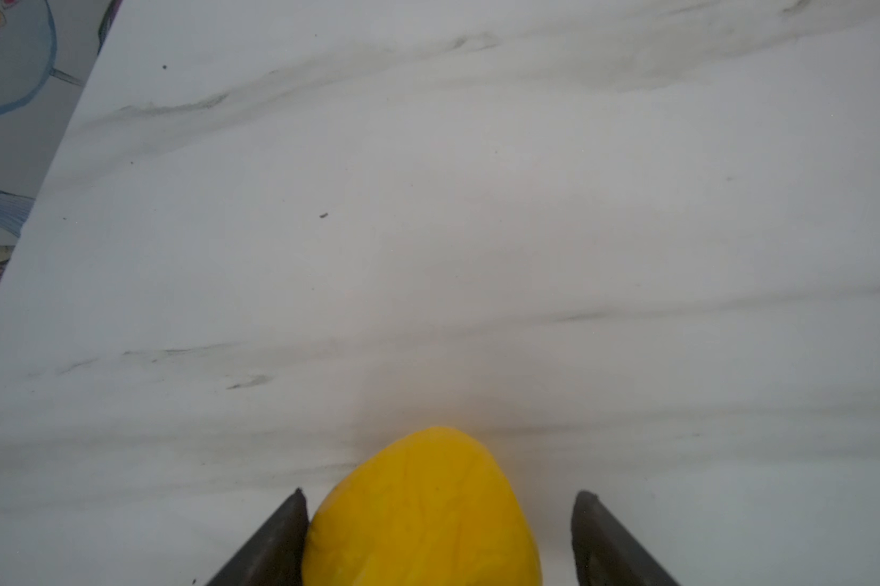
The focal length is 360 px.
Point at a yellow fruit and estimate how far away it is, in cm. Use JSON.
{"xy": [420, 564], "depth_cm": 6.7}
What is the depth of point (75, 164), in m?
0.15
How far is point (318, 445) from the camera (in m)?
0.12
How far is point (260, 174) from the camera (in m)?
0.14
